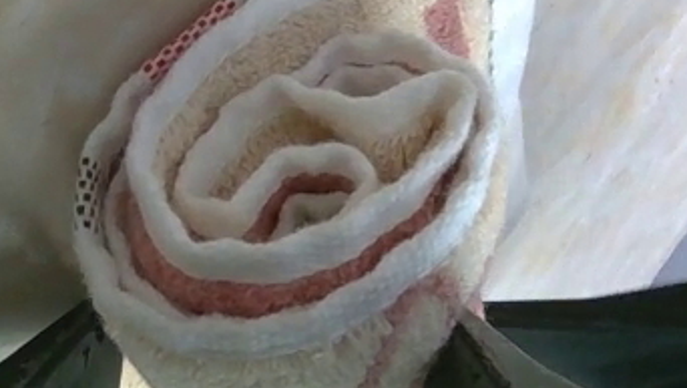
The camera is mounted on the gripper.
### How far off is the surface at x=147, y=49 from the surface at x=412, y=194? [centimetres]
4.3 centimetres

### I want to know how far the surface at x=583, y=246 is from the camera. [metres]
0.421 metres

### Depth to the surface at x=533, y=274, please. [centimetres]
37.7 centimetres

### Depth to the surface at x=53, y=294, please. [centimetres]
13.5 centimetres

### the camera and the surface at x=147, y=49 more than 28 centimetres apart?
No

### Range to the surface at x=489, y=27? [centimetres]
16.2 centimetres

